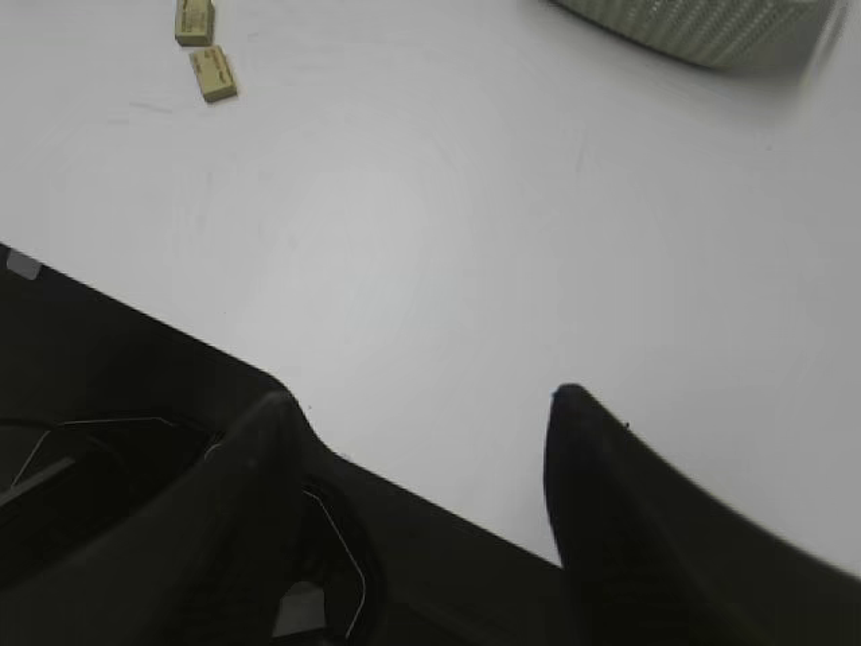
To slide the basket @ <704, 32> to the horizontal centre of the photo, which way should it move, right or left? left
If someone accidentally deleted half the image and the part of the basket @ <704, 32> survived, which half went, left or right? left
